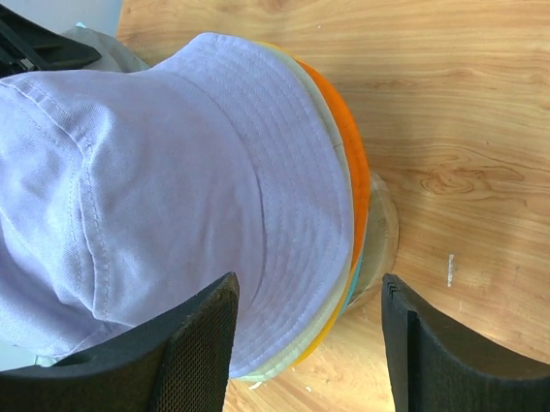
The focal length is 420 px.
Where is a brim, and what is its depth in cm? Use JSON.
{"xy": [258, 94], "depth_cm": 23.3}
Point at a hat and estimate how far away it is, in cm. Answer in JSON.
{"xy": [124, 184], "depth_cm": 17.5}
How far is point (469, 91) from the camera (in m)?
0.34
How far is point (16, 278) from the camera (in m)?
0.19
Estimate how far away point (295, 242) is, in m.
0.23
